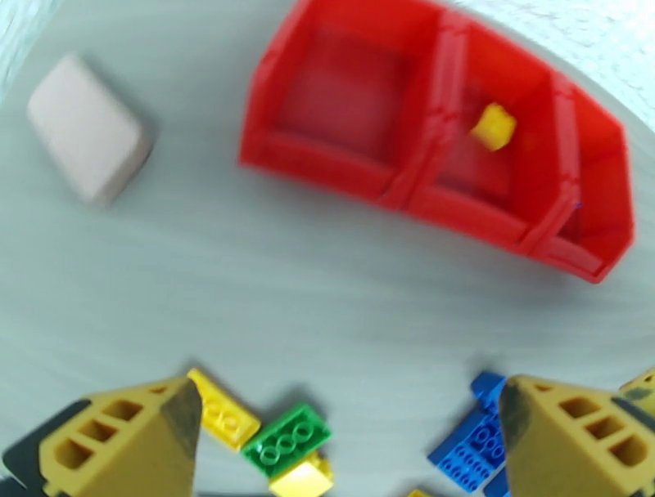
### Distance the end effector must still advance to draw level with the green brick seen at (x=286, y=441)?
Approx. 6.4 cm

### What planar nudge makes the fingers point straight at the green brick seen at (x=286, y=441)?
4.2 cm to the left / 14.5 cm down

### Advance the TCP 41 cm along its approach direction: would it remain short of the yellow brick seen at (x=494, y=127)? Yes or no?
No

### How far should the fingers shift up or down, in the wrist frame, to be in line with the yellow brick seen at (x=494, y=127)?
4.6 cm up

